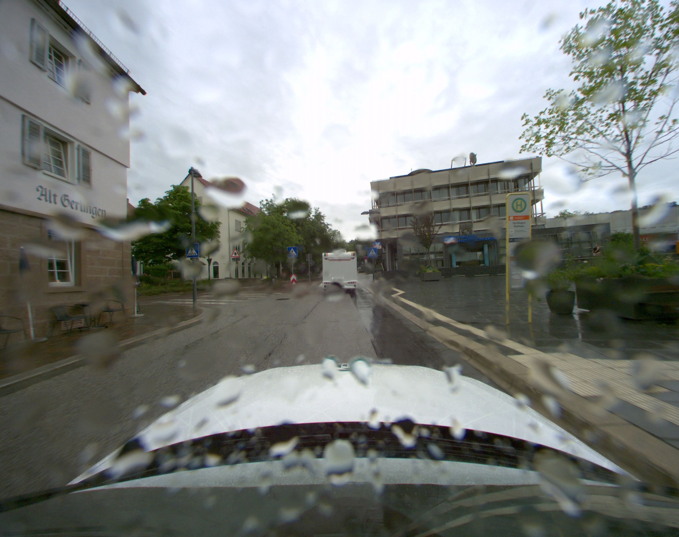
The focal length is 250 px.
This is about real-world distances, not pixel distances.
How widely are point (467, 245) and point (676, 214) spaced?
244ft

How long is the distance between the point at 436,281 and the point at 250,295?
15089 mm

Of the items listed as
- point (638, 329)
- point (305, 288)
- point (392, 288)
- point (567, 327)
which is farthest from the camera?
point (305, 288)

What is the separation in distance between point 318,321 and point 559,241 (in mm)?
32719

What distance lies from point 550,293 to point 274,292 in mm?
15500

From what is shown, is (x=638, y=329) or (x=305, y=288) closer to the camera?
(x=638, y=329)

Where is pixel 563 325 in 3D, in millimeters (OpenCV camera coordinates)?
(5586, 1471, 6480)

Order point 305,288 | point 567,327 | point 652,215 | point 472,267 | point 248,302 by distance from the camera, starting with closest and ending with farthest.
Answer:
point 567,327 → point 248,302 → point 305,288 → point 472,267 → point 652,215

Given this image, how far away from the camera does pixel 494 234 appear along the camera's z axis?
98.9 ft

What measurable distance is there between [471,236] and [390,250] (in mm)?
15082

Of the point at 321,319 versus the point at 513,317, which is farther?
the point at 321,319

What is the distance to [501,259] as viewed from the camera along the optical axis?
29961 millimetres

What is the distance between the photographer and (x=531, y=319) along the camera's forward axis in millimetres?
5959

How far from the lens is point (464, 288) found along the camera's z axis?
1458 cm

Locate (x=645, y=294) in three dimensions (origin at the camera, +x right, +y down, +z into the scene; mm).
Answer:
(6430, 571, 5418)

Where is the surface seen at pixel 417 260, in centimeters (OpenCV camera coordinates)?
(939, -82, 3243)

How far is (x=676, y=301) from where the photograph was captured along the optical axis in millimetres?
5038

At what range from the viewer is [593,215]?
220 feet

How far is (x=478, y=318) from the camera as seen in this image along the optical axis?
6.71m

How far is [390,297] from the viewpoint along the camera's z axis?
41.5 feet

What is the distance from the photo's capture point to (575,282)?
22.7 feet

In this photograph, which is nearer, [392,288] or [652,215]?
[392,288]

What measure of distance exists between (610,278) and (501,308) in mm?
2570
